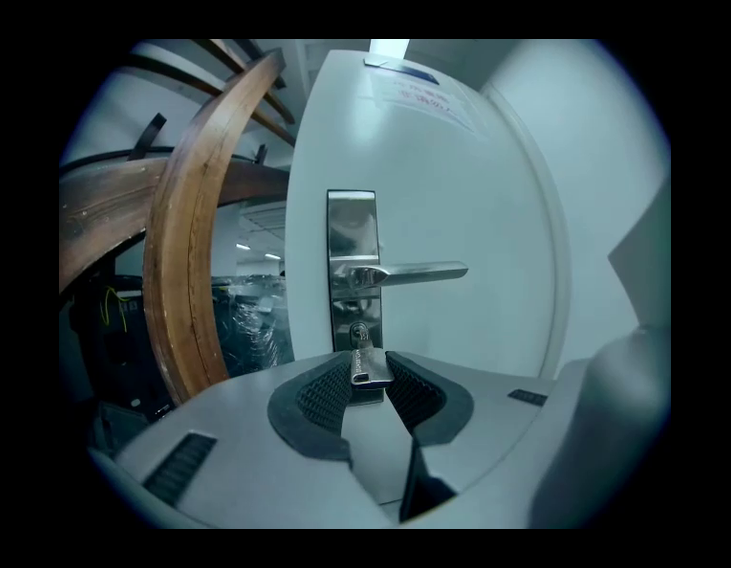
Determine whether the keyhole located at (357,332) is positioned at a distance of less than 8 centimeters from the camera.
no

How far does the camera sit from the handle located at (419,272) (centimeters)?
The distance from the camera to the handle located at (419,272) is 13.5 centimeters.

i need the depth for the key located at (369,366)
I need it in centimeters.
The key located at (369,366) is at a depth of 9.6 centimeters.

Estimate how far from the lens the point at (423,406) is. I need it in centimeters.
The point at (423,406) is at a depth of 6.1 centimeters.

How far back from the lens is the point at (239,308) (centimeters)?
The point at (239,308) sits 58.4 centimeters from the camera.

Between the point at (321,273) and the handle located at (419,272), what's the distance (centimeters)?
The distance from the point at (321,273) to the handle located at (419,272) is 11.7 centimeters.

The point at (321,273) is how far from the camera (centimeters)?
The point at (321,273) is at a depth of 18.0 centimeters.

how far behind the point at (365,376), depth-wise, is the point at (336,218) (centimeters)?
Compared with the point at (365,376), the point at (336,218) is farther from the lens by 8.9 centimeters.

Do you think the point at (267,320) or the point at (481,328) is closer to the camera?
Looking at the point at (267,320) and the point at (481,328), what sits nearer the lens is the point at (481,328).

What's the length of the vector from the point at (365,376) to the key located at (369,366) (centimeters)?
The distance of the point at (365,376) from the key located at (369,366) is about 0.8 centimeters.

